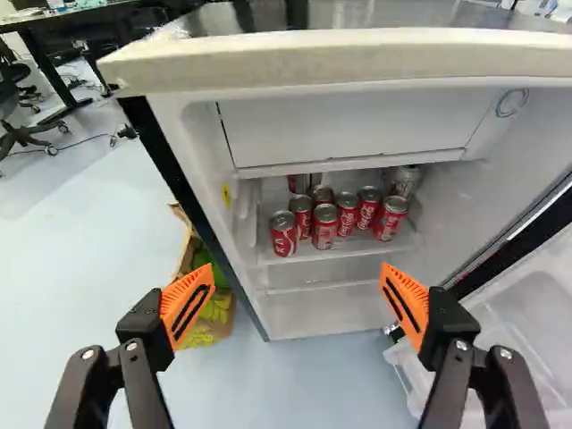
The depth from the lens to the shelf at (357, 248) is 502 millimetres.
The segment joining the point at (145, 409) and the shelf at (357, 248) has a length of 470 millimetres.
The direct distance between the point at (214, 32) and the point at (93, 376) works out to 221 millimetres.
